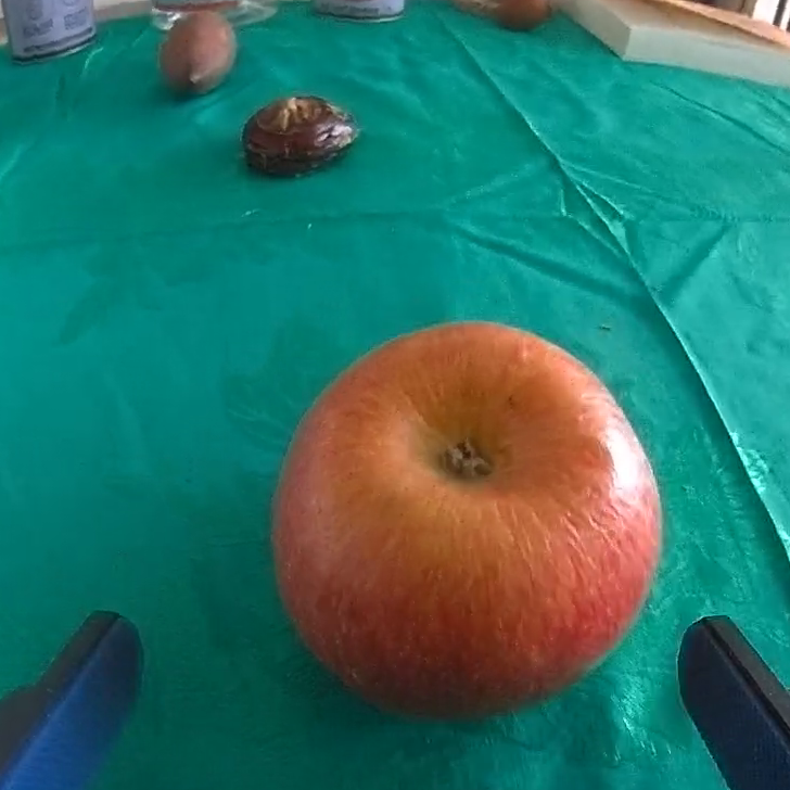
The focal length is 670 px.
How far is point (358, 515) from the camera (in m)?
0.091
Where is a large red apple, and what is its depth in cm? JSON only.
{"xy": [466, 533], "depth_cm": 8.8}
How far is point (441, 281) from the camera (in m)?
0.204
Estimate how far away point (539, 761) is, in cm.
11.6
